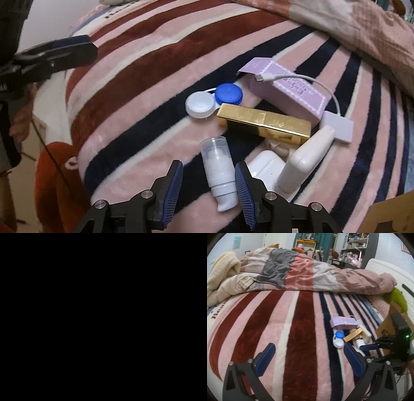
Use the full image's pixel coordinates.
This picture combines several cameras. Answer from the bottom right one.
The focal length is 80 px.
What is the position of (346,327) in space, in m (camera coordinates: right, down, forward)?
(0.128, 0.037, 0.265)

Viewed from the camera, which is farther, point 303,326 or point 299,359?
point 303,326

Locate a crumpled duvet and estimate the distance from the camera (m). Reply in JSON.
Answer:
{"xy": [310, 274], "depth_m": 0.421}

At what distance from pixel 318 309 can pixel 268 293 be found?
0.250m

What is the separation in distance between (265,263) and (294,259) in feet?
0.660

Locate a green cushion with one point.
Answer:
[399,299]

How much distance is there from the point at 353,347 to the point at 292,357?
0.133 m

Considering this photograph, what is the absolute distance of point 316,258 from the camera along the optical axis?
1.541 meters

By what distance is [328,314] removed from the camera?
12.26 inches

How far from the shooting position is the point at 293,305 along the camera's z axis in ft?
1.017

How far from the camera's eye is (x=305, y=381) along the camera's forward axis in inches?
5.02

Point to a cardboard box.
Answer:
(388, 325)

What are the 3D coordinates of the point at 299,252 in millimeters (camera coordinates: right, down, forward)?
(-92, -567, 531)

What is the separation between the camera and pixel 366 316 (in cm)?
37.3

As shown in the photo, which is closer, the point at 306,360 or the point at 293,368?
the point at 293,368

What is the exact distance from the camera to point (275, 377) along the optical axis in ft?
0.397

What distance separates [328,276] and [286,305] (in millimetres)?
311

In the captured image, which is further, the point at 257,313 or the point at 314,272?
the point at 314,272

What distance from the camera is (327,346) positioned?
205 mm

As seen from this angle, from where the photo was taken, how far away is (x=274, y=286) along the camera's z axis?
0.379 metres
